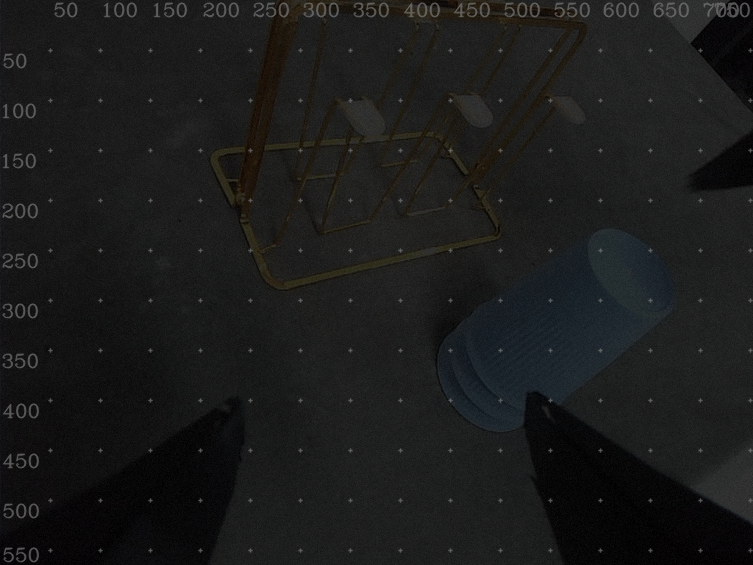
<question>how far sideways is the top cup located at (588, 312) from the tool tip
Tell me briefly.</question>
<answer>10.7 cm right, more or less.</answer>
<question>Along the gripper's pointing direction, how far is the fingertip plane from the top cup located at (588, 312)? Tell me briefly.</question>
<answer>Roughly 15.6 cm.</answer>
